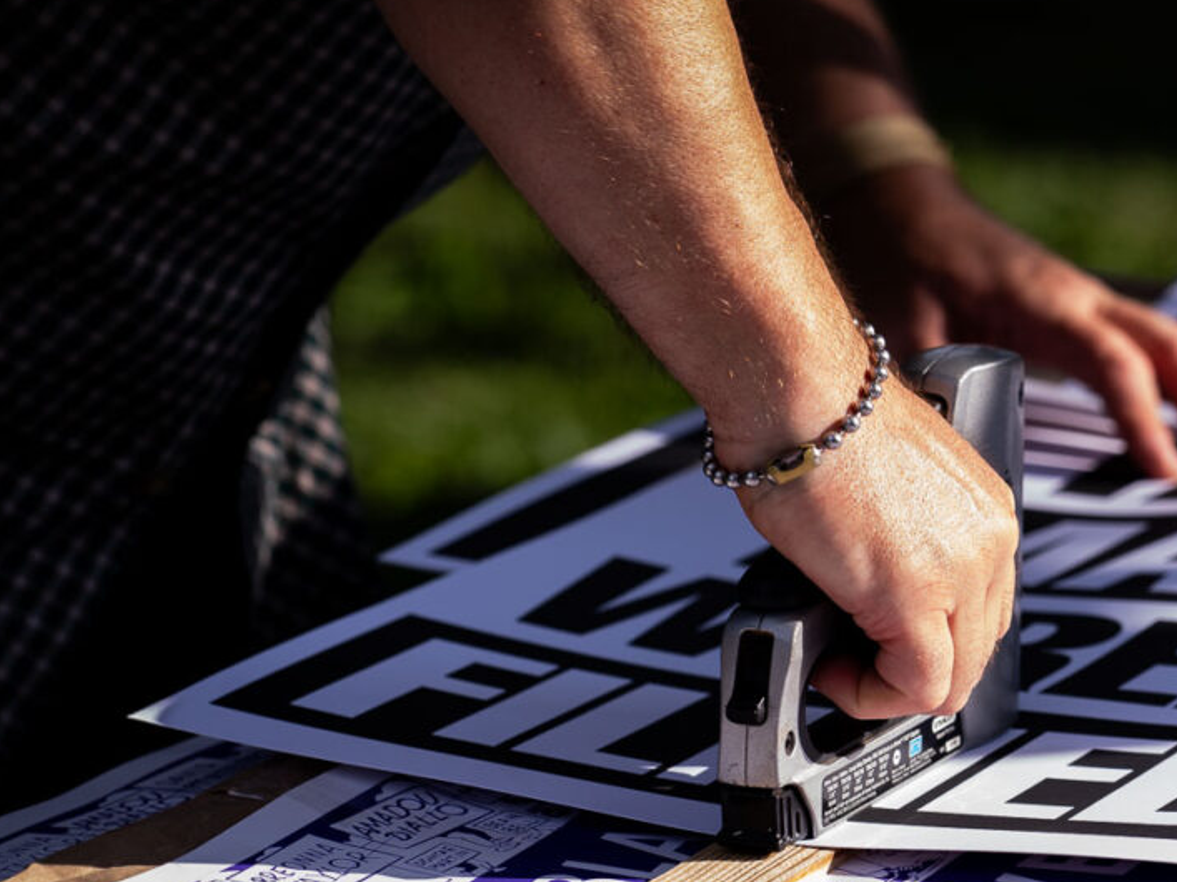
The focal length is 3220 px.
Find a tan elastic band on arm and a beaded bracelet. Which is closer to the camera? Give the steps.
Tan elastic band on arm: pixel (868, 150), depth ≈ 135.4 cm
Beaded bracelet: pixel (816, 446), depth ≈ 98.9 cm
Compare the depths: 98.9 < 135.4
Closer to the camera: beaded bracelet
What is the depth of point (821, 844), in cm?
101.2
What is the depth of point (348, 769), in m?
1.079
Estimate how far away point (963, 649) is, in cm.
102.3
